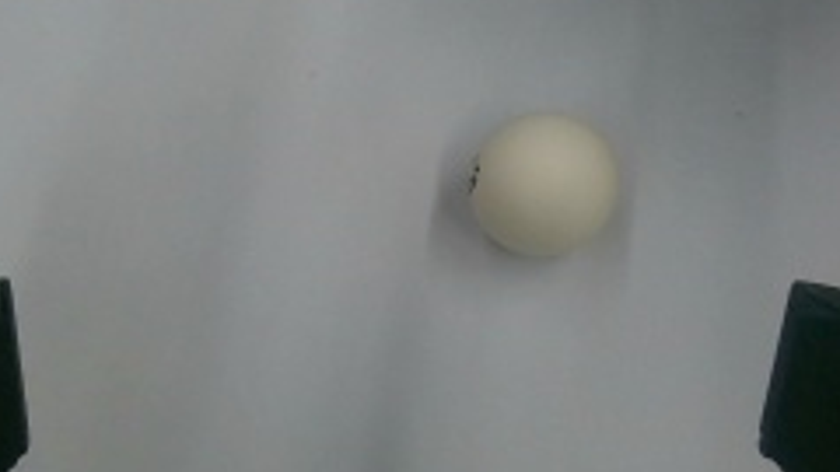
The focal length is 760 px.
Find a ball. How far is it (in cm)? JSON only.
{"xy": [537, 180], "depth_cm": 19.7}
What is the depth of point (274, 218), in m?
0.24
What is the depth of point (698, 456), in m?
0.20
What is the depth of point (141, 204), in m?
0.25
